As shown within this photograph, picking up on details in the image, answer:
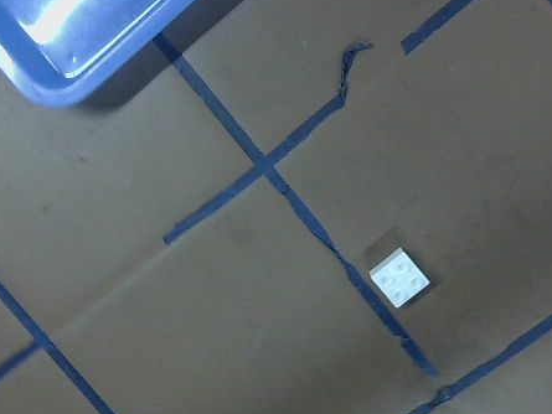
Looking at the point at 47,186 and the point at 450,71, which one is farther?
the point at 47,186

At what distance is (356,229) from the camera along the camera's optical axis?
0.449 meters

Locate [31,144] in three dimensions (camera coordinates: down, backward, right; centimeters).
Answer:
(-5.0, -46.8, -19.4)

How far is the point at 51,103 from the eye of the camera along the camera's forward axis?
42.7 centimetres

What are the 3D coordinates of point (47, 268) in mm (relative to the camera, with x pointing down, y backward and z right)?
(51, -481, -188)

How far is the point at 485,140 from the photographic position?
0.430 m

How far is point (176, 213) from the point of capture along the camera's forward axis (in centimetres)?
46.3

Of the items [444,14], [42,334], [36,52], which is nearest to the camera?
[444,14]

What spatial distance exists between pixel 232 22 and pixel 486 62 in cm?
19.0

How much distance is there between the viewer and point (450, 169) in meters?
0.435

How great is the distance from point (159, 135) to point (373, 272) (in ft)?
0.648

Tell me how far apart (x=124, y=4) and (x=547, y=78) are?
31.8cm

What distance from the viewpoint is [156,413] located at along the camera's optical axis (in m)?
0.489

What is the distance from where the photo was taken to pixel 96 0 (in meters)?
0.446

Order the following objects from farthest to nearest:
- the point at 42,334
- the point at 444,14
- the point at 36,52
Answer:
the point at 42,334 > the point at 36,52 > the point at 444,14

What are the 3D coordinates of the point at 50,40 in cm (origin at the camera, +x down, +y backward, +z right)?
(-12.8, -45.4, -17.3)

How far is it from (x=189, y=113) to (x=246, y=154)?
0.177 feet

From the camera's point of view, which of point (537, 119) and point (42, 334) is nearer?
point (537, 119)

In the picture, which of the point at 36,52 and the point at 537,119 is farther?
the point at 36,52

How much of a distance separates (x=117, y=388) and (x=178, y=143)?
216 mm

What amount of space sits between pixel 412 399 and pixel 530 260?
5.75 inches

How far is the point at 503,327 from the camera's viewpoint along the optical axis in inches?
17.62

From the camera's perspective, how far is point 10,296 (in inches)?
19.23
